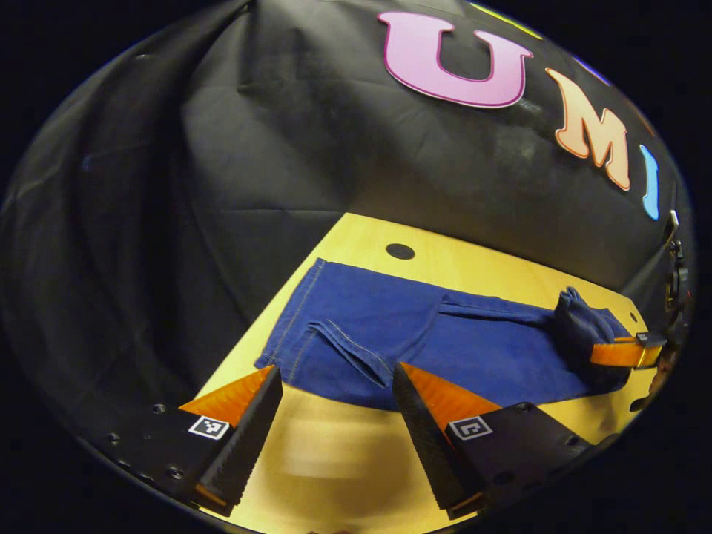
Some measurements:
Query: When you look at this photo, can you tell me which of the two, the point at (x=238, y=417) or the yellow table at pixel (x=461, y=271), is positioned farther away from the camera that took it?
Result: The yellow table at pixel (x=461, y=271).
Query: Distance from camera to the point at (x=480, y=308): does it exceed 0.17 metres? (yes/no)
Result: Yes.
